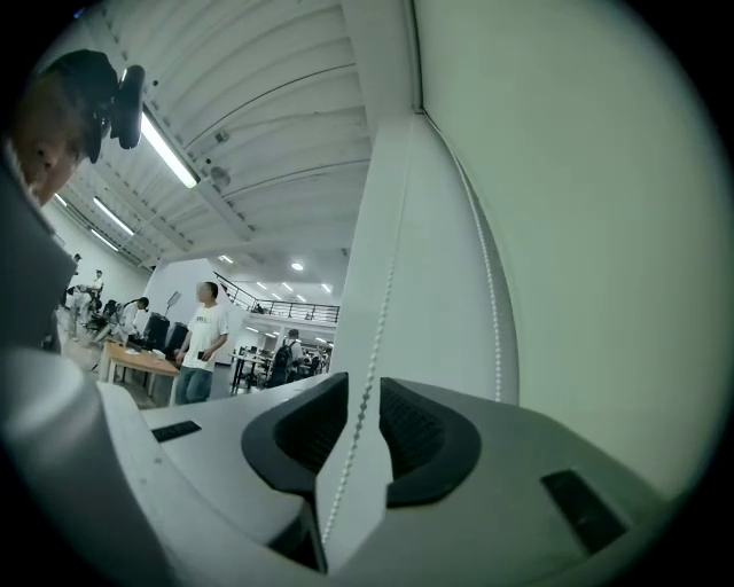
Q1. What is the depth value of pixel (264, 156) in feet?
A1. 3.4

Q2. Find the distance between pixel (223, 195) and the camera. Measure in feet.
A2. 4.6

Q3. Estimate the distance from the camera to pixel (246, 200). Measure in feet.
A3. 4.8

Q4. How far does pixel (344, 193) lie from the point of view of this shot in feet?
A4. 4.4

Q5. At what distance from the camera does pixel (274, 220) appear in feet?
A5. 5.7

